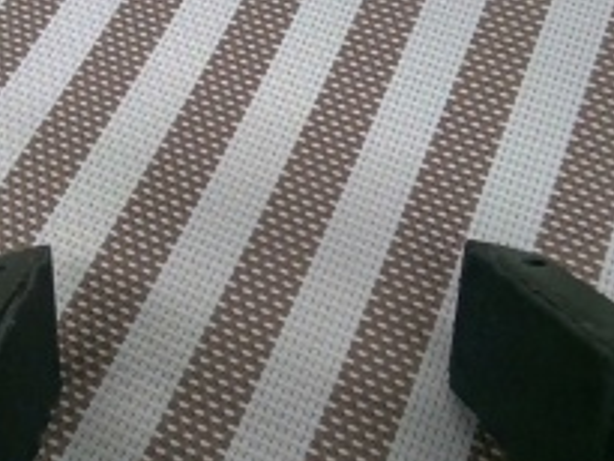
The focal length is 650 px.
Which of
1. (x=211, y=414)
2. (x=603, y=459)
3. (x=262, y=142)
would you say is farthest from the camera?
(x=262, y=142)

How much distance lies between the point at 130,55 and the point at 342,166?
0.183ft

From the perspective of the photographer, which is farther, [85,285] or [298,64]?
[298,64]

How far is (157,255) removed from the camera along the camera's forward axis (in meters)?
0.129

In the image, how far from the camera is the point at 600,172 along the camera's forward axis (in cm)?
14.8

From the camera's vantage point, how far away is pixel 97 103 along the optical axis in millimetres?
142

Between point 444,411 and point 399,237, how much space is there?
0.119 feet

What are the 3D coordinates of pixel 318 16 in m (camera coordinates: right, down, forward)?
(0.002, -0.051, 0.157)

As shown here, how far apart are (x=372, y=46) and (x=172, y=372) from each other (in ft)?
0.286

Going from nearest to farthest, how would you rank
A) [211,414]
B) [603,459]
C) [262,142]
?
[603,459] → [211,414] → [262,142]

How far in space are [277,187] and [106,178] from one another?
36 mm

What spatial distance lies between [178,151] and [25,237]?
37mm

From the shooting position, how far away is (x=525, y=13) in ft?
0.539

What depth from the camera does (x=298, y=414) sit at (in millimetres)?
119

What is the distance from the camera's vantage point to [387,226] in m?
0.137

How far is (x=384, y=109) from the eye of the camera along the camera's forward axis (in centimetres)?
14.8

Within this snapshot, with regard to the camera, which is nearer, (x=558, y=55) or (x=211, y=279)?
(x=211, y=279)

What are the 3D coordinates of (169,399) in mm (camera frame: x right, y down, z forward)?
(-25, 31, 117)

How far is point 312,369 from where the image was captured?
0.404 ft

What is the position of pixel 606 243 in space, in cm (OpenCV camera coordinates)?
(5.8, 0.3, 14.0)

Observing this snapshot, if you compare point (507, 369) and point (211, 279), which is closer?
point (507, 369)

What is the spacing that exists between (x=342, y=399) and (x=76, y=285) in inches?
2.18

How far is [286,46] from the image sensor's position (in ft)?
0.500
